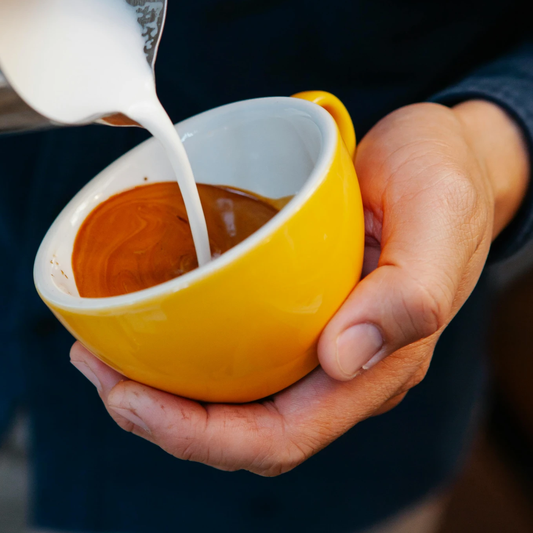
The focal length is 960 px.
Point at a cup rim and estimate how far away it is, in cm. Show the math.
Location: (213, 264)
Endpoints: (42, 297), (338, 131)
Size in pixels = √((338 − 42)² + (297 − 131)²) = 339 px
Actual size ≈ 9.8 cm
Distance = focal length × actual size / size in pixels = 960 × 9.8 / 339 = 27.8 cm
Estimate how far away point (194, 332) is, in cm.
26.6
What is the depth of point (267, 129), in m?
0.328
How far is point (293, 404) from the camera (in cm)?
30.5
